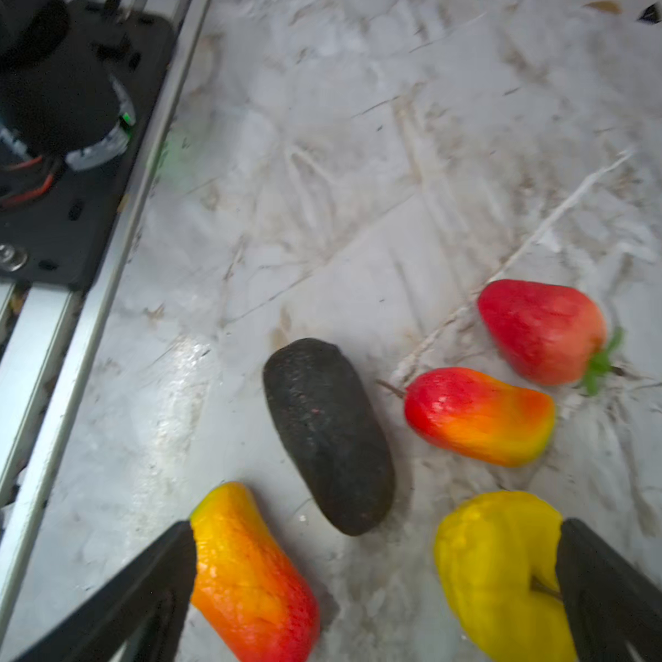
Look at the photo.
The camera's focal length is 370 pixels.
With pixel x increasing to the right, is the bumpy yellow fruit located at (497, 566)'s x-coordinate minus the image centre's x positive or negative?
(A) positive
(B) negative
A
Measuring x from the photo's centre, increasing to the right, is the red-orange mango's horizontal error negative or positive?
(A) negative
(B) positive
B
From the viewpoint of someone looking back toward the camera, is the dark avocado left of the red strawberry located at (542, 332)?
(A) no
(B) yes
A
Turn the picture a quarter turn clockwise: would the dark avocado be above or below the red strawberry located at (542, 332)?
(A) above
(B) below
A
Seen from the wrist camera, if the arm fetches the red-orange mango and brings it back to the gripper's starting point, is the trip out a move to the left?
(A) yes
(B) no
B
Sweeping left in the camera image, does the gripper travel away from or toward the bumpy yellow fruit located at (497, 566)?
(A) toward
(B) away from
B
